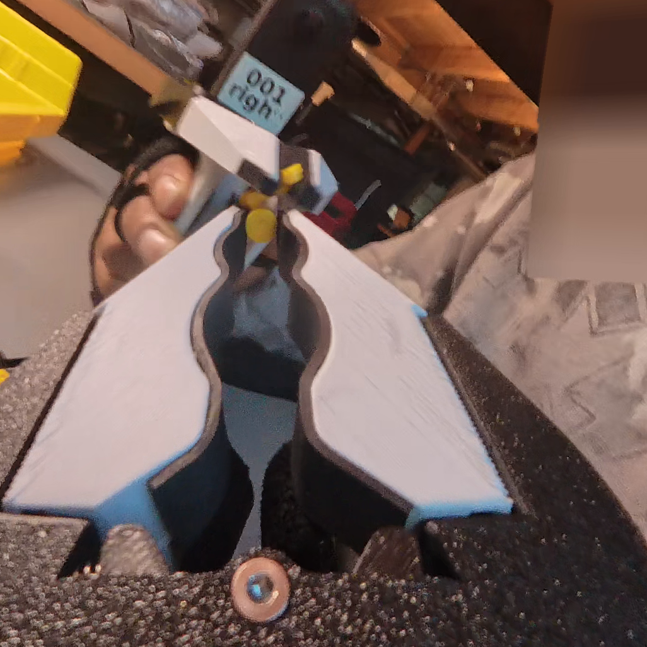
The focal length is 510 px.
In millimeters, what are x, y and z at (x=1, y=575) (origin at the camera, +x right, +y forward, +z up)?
(-36, 57, -28)

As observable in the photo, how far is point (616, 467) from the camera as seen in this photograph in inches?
10.34

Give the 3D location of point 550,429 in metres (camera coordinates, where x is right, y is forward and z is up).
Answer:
(0.032, 0.081, -0.014)

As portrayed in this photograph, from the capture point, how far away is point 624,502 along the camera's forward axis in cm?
25.4

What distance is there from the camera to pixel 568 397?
293 millimetres

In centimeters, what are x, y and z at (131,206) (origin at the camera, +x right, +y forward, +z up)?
(-7.5, 18.4, 4.6)

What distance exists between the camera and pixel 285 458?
32.6 centimetres

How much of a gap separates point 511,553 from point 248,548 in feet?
0.682

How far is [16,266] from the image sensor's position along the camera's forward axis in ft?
0.980

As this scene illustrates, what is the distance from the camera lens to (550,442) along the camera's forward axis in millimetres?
79

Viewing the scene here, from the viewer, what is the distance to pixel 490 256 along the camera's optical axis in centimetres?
38.5

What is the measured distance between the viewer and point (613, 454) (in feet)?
0.874

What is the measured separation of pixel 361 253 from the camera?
0.493m
